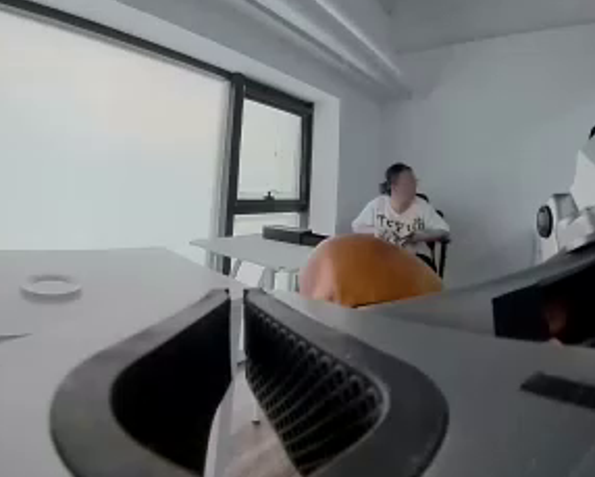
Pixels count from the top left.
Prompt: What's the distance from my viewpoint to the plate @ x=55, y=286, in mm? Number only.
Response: 631

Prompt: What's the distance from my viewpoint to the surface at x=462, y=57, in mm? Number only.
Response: 2464

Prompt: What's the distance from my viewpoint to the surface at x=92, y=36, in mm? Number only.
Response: 1009

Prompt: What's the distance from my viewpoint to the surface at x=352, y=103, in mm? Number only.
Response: 2411

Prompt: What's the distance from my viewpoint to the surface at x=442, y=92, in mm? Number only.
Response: 2623

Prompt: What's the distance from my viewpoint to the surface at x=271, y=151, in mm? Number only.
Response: 2120

